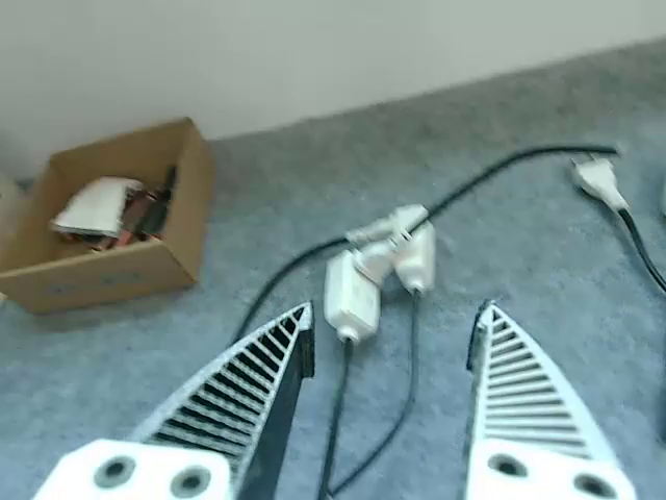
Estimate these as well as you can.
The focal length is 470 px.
How far is the spot at (37, 98) from where the picture was taken in centimetres?
About 44 cm from the camera.

What distance separates the spot at (266, 105) from the camera in centimetres?
Roughly 44 cm from the viewpoint.

Any idea how far the spot at (293, 209) is from the spot at (204, 259) in centimetres?
~8 cm

